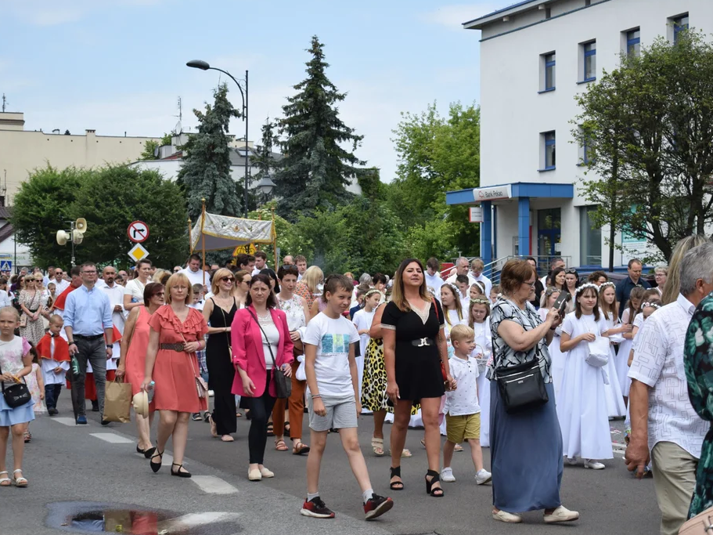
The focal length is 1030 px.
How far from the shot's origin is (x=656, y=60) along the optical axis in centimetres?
2913

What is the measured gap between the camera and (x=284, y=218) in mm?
60782

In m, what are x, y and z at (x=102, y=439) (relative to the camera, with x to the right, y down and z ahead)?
(-2.94, 1.98, 11.89)

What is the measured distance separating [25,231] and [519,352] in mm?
70186

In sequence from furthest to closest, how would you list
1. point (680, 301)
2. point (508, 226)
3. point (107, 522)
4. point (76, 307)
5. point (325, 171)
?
point (325, 171) > point (508, 226) > point (76, 307) > point (107, 522) > point (680, 301)

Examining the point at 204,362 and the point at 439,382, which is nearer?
the point at 439,382

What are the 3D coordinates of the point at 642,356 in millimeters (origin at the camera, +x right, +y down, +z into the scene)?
(1381, 431, 4982)

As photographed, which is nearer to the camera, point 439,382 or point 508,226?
point 439,382

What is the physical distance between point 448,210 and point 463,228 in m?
1.57

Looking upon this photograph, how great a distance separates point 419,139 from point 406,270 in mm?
63113

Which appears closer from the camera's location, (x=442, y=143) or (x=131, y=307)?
(x=131, y=307)

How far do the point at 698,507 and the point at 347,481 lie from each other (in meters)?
6.25

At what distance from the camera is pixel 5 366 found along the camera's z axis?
915 cm

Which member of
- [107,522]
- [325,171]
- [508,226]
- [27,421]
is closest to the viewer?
[107,522]

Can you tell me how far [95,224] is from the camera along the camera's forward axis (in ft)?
200

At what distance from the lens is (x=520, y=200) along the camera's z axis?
4531cm

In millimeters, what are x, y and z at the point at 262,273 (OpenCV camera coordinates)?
(-896, 60, 9826)

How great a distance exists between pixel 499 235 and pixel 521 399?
1669 inches

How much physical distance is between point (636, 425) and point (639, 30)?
131 feet

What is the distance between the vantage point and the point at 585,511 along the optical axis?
7.76 meters

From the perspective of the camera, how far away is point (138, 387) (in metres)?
10.5

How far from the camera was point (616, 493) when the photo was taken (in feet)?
27.8

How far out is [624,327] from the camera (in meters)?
11.2
